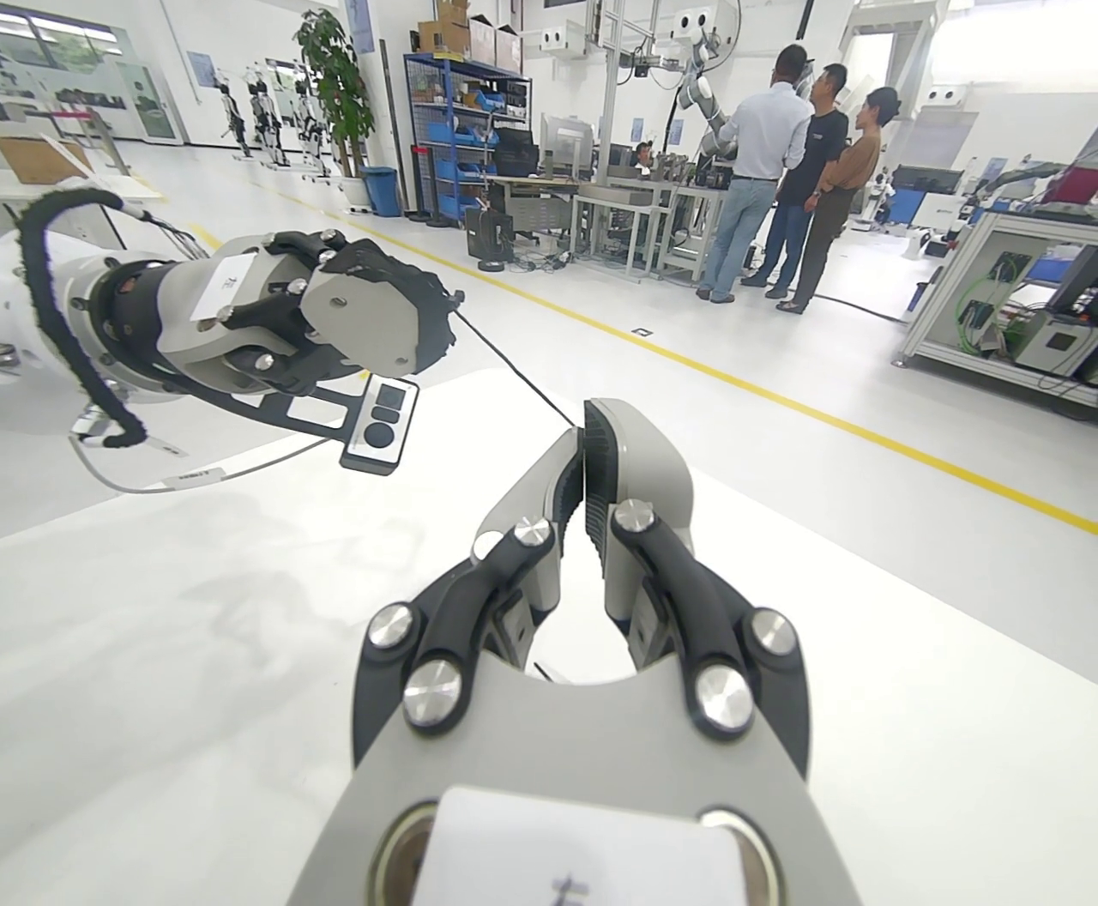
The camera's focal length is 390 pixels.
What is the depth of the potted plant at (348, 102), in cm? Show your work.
Real size: about 48.9 cm
Opposite edges: (324, 111), (367, 97)
Size in pixels = sqrt((367 - 324)^2 + (111 - 97)^2) = 45 px
Depth = focal length * real size / size in pixels = 390 * 48.9 / 45 = 423.8 cm
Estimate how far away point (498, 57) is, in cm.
391.3
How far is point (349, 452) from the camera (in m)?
0.25
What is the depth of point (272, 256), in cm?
18.0
